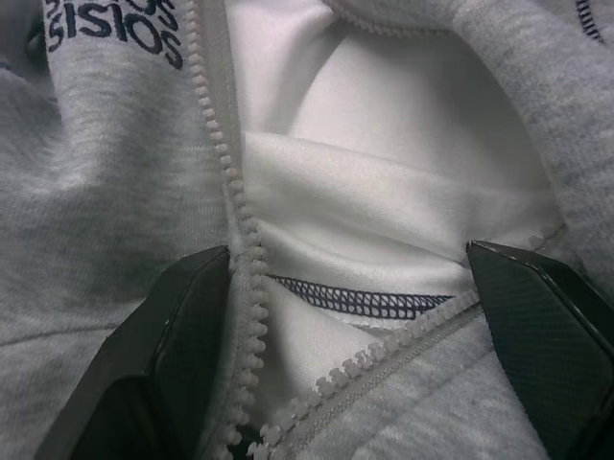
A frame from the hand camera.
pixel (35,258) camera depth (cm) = 7
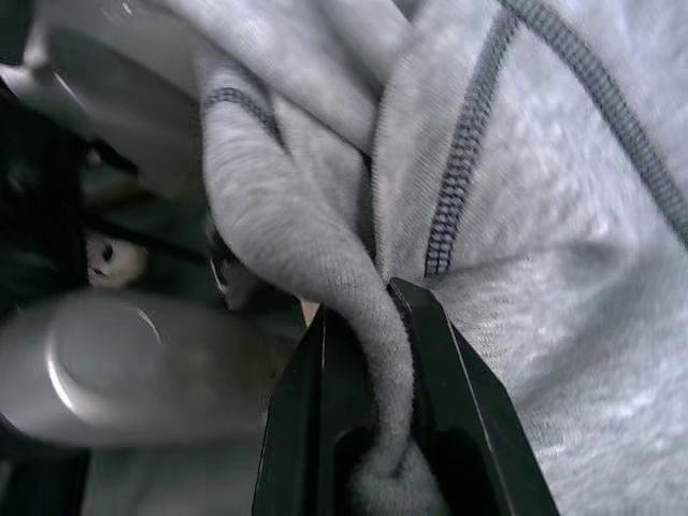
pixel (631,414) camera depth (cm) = 9
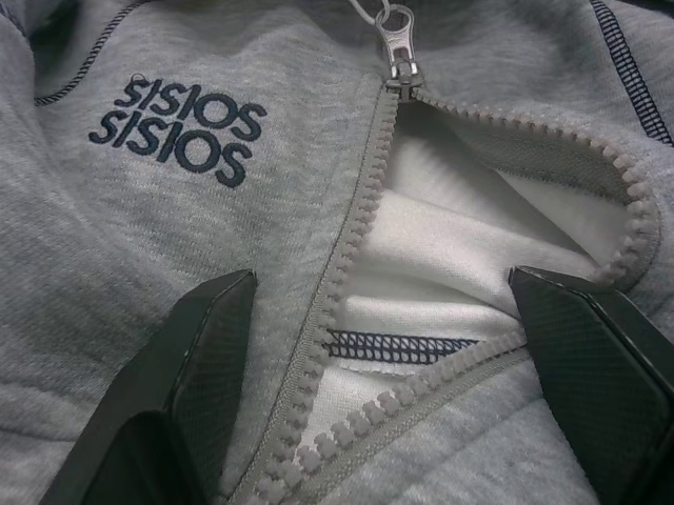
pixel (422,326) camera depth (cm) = 10
